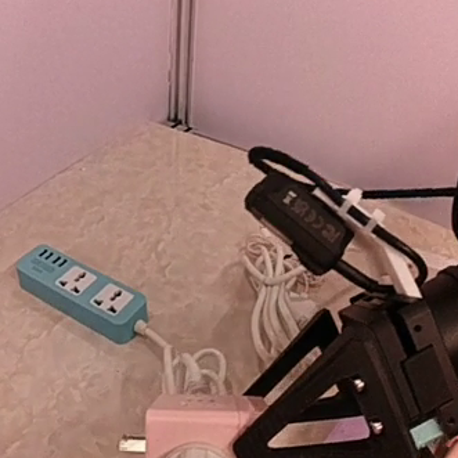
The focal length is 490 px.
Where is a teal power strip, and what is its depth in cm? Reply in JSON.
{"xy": [92, 298], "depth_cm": 48.8}
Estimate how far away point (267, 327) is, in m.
0.51
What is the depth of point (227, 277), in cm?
57.1
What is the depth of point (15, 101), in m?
0.58
